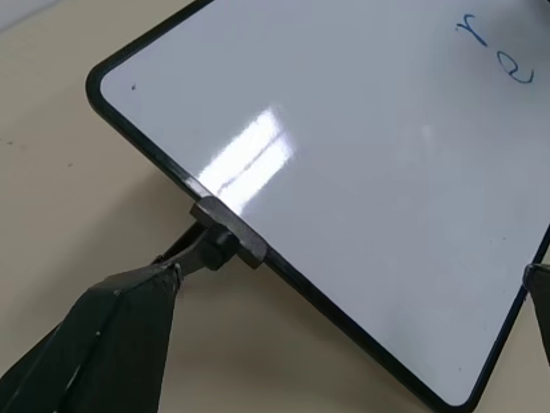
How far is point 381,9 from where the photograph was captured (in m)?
0.273

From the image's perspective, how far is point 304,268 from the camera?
0.199 meters

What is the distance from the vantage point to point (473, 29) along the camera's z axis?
29.6cm

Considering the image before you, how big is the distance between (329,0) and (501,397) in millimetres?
199

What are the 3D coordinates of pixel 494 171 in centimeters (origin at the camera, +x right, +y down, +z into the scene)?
(11.0, -1.8, 25.7)

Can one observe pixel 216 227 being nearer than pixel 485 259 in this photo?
Yes

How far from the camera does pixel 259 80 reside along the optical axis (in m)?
0.225

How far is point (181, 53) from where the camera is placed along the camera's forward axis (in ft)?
0.708

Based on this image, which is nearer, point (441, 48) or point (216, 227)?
point (216, 227)

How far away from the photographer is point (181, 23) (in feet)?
0.728

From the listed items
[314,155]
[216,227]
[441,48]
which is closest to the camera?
[216,227]

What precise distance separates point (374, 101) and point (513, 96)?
95 millimetres

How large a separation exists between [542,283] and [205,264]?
11.9cm

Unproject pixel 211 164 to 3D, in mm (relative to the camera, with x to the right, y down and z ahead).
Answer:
(-24, -15, 201)

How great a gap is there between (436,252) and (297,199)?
0.067 metres

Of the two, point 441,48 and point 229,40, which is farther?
point 441,48

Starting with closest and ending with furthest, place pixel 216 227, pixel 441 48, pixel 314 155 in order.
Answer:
pixel 216 227 → pixel 314 155 → pixel 441 48

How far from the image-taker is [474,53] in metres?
0.288

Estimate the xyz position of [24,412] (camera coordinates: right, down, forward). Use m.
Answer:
(-0.028, 0.023, 0.059)

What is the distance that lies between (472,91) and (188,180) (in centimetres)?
16.5

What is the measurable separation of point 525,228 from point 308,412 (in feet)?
0.447

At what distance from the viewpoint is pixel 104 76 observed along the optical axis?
0.199 metres

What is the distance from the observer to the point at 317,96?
0.234m
